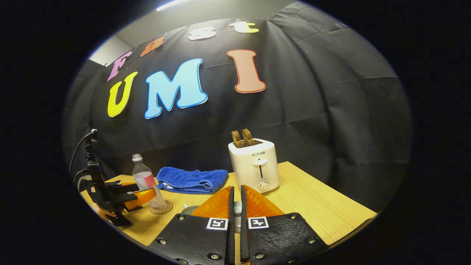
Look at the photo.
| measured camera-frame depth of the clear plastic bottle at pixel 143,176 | 21.1 centimeters. |
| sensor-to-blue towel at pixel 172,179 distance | 42.7 centimeters. |
